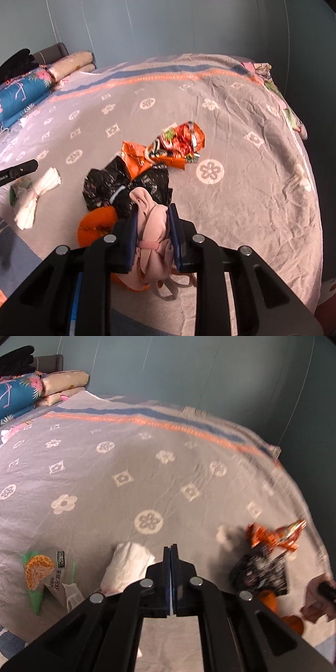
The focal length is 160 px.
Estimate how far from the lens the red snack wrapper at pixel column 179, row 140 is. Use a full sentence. The red snack wrapper at pixel column 179, row 140 is at a depth of 20.0 centimeters.
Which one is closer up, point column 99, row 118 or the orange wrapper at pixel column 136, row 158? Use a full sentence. Of point column 99, row 118 and the orange wrapper at pixel column 136, row 158, nearest the camera position is the orange wrapper at pixel column 136, row 158.
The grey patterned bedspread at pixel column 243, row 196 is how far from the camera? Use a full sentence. The camera is separated from the grey patterned bedspread at pixel column 243, row 196 by 19.3 centimeters.
